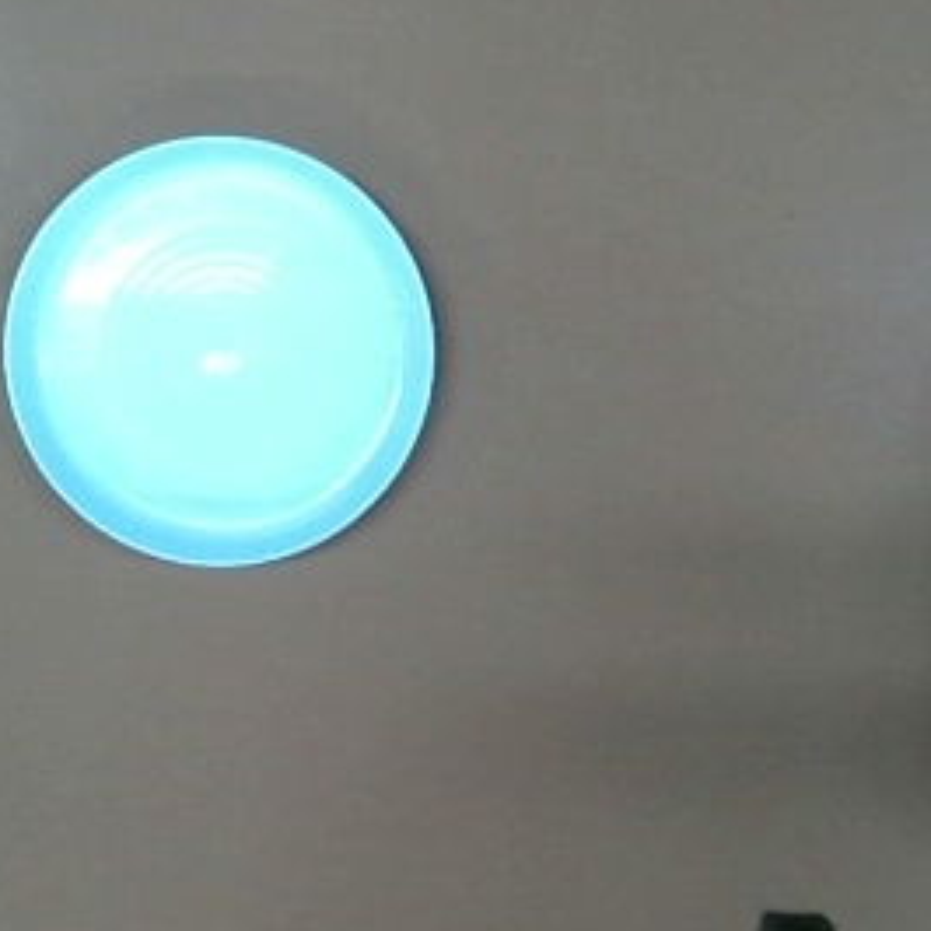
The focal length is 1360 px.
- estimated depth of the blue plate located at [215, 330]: 60 centimetres.
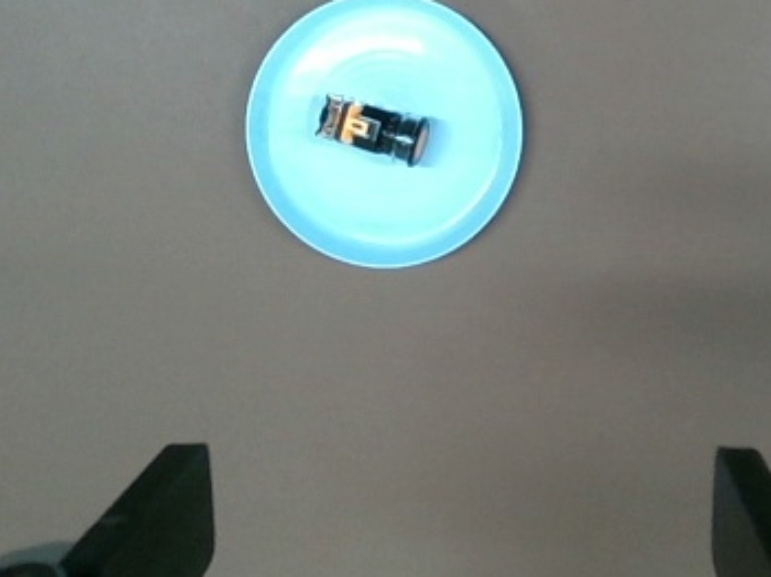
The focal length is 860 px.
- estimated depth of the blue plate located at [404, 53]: 58 centimetres.
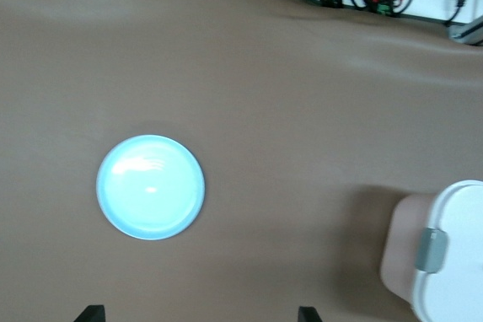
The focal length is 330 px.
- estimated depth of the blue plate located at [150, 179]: 59 centimetres.
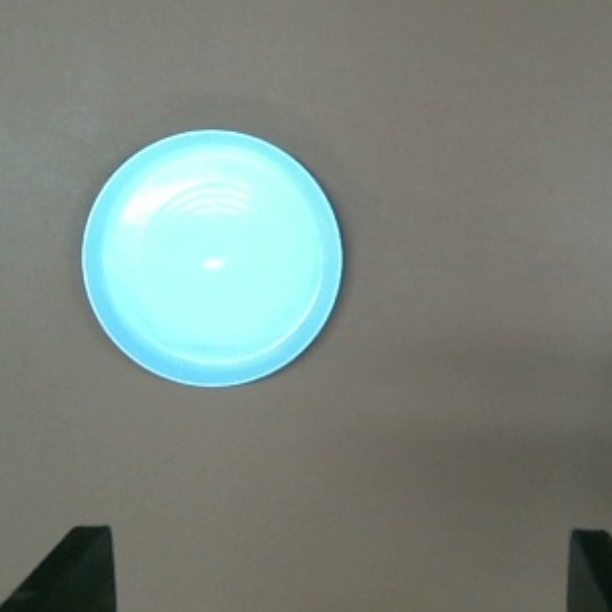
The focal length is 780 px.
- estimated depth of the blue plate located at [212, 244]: 57 centimetres.
